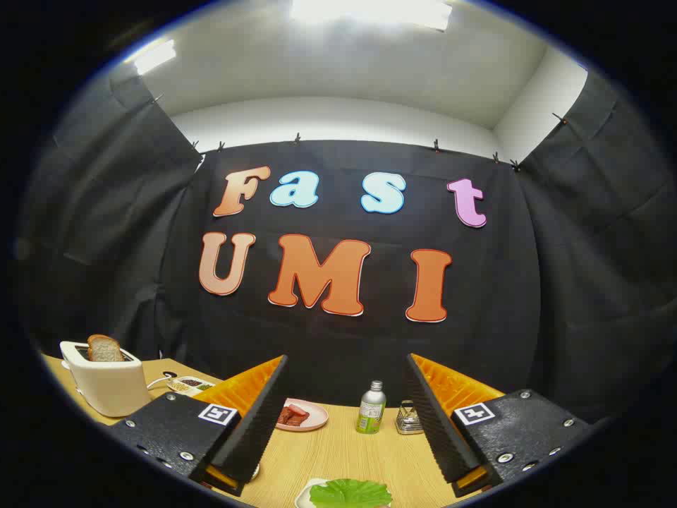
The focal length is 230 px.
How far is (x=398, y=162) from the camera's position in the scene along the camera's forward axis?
116.9 cm

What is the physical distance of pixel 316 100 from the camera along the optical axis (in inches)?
73.92

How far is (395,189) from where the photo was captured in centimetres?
106.6

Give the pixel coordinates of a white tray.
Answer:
(305, 495)

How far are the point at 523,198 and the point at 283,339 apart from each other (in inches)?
57.89

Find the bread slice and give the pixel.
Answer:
(104,348)

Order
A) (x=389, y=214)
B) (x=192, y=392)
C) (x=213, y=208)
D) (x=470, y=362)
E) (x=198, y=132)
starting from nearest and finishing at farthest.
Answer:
(x=192, y=392) < (x=470, y=362) < (x=389, y=214) < (x=213, y=208) < (x=198, y=132)

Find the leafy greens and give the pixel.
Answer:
(350, 492)

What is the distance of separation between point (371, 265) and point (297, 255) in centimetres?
30.6

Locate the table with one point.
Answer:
[345, 451]

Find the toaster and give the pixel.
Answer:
(106, 384)

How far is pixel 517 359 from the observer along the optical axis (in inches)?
25.63

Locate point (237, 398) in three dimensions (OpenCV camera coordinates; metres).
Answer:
(-0.051, 0.079, 0.083)

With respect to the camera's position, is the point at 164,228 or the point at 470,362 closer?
the point at 470,362

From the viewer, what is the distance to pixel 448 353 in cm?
72.8

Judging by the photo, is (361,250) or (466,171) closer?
(361,250)

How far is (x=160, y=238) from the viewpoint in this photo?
1066 mm

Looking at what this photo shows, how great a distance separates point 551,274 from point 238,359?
4.773 ft

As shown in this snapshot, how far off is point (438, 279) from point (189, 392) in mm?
1009

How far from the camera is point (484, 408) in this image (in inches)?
2.23

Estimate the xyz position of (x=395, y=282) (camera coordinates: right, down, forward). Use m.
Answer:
(0.217, 0.125, 0.863)

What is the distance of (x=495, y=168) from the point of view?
3.688 feet
